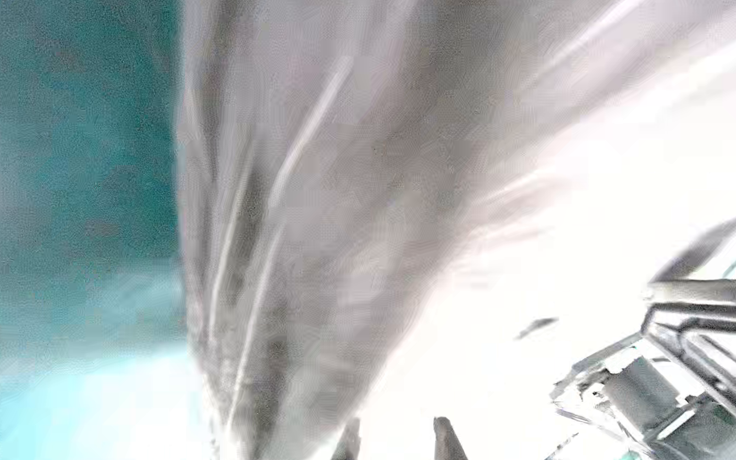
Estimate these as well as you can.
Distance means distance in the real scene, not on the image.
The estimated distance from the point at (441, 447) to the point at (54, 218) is 8.8 cm.
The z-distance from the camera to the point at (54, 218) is 6.2 cm.
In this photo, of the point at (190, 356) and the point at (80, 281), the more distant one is the point at (190, 356).
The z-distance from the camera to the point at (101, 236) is 6.8 cm.
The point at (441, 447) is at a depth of 8.2 cm.
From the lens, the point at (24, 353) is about 7.5 cm away.
